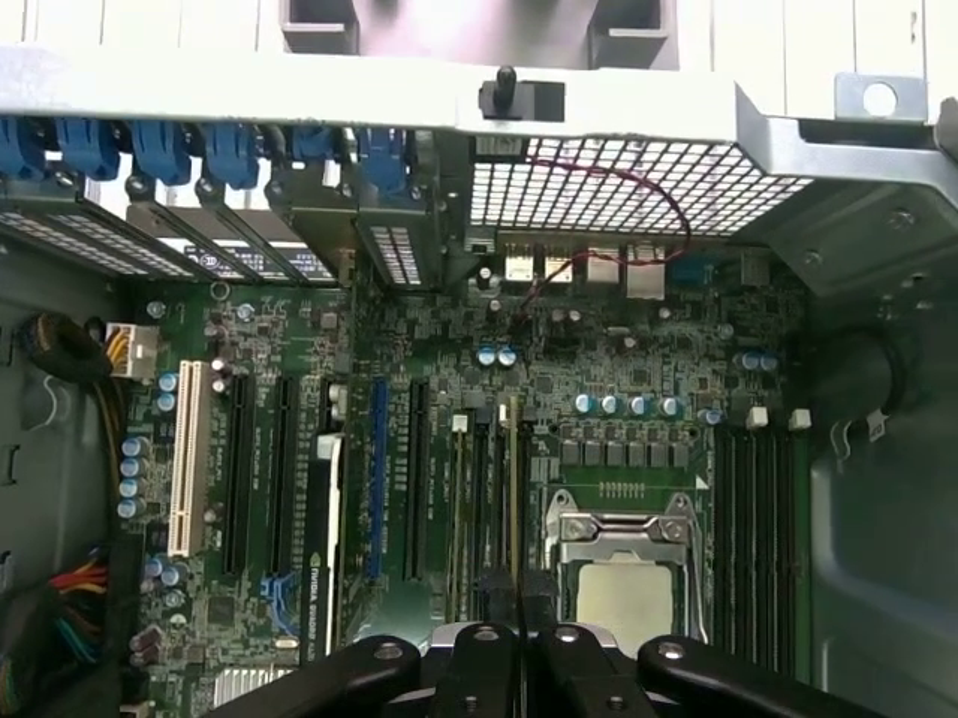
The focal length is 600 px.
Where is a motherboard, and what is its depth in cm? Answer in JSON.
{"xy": [361, 459], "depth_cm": 22.6}
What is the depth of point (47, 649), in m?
0.22
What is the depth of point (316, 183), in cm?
17.2
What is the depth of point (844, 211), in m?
0.20
